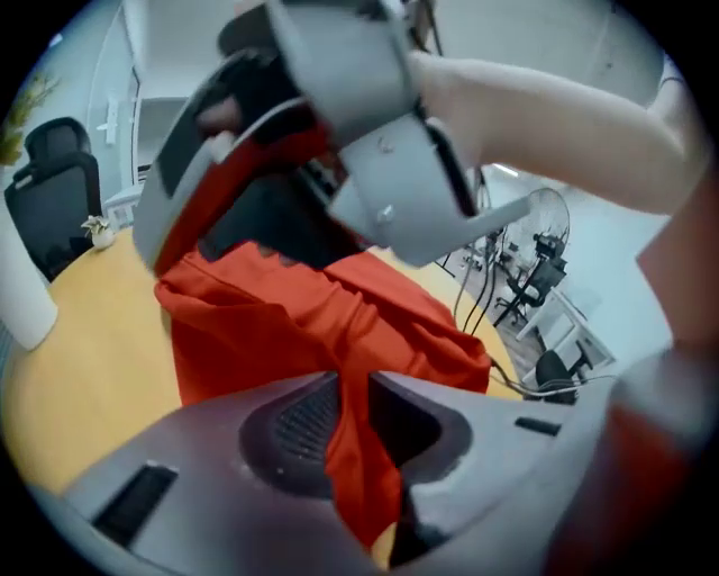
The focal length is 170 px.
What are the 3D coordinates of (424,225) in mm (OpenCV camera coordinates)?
(28, -26, 65)

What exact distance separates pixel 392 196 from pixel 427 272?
386 millimetres

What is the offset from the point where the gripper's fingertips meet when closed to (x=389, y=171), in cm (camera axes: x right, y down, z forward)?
(0.5, -9.9, -5.2)

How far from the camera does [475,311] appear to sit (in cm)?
31.3

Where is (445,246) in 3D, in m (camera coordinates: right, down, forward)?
(0.038, -0.018, 0.066)

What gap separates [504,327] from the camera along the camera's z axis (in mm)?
1744

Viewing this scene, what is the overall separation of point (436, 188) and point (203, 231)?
11.9 cm

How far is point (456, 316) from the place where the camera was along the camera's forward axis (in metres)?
0.281

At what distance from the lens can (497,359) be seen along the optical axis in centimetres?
21.2

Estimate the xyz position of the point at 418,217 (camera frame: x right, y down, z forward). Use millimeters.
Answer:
(26, -29, 64)

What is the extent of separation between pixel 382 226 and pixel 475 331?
0.969ft

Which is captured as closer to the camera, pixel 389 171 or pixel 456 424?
pixel 456 424

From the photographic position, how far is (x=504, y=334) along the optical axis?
1623 millimetres

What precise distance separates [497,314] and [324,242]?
9.094ft

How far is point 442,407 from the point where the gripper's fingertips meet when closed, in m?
0.070

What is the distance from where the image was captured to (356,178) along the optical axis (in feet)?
0.193

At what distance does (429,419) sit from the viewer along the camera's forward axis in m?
0.043

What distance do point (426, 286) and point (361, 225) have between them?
322 mm

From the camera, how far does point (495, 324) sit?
1.183m

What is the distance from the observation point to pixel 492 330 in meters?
0.270

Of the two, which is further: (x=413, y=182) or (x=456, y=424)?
(x=413, y=182)
